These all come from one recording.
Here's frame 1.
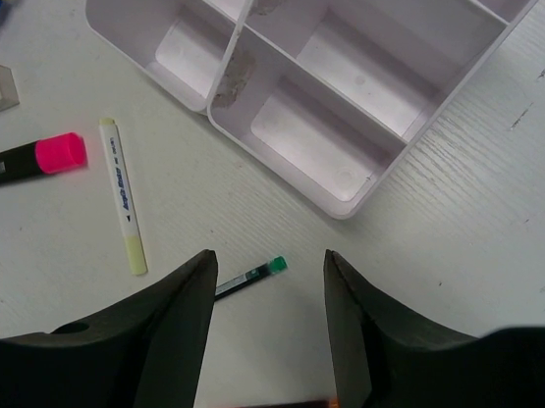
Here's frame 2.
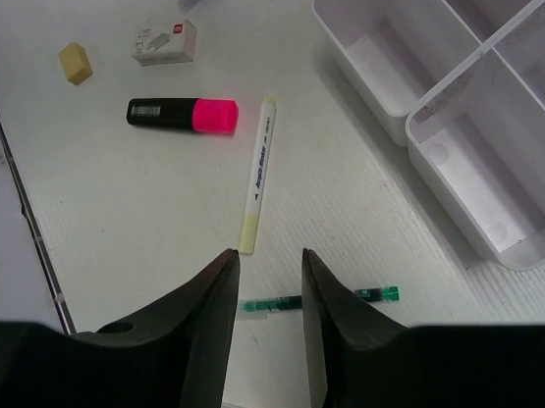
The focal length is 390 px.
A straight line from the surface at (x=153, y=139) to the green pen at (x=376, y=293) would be 0.230 m long.
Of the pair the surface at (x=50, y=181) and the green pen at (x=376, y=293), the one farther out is the surface at (x=50, y=181).
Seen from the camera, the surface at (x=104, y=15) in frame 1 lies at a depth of 0.231 m.
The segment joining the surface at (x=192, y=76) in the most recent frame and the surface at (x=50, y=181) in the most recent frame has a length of 0.181 m.
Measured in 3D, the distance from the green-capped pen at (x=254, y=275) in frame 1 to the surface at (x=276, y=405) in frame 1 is 0.101 m.
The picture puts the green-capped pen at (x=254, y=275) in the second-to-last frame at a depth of 0.274 m.
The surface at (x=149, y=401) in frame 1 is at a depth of 0.078 m.
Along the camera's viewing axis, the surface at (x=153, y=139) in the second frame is 0.347 m out.
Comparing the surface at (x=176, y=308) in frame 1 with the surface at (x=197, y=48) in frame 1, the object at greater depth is the surface at (x=197, y=48) in frame 1.
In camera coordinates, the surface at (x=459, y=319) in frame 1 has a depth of 0.246 m.
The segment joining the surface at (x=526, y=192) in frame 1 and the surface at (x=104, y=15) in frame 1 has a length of 0.277 m.
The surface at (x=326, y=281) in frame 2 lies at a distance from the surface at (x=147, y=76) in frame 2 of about 0.314 m.
